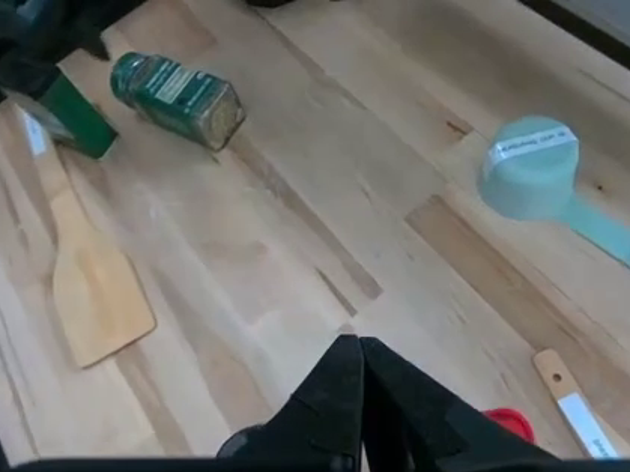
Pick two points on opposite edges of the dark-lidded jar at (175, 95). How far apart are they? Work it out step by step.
Physical size: about 11.5 cm
Edges: (113, 67), (239, 124)
Apparent size = sqrt((239 - 113)^2 + (124 - 67)^2) = 138 px
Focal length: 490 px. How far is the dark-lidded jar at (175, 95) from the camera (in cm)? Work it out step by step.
Distance from the camera = focal length * physical size / apparent size = 490 * 11.5 / 138 = 40.8 cm
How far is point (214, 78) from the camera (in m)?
0.376
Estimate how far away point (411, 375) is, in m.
0.083
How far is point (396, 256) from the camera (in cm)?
33.4
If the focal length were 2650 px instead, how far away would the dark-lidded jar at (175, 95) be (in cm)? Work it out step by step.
Distance from the camera = focal length * physical size / apparent size = 2650 * 11.5 / 138 = 220.8 cm
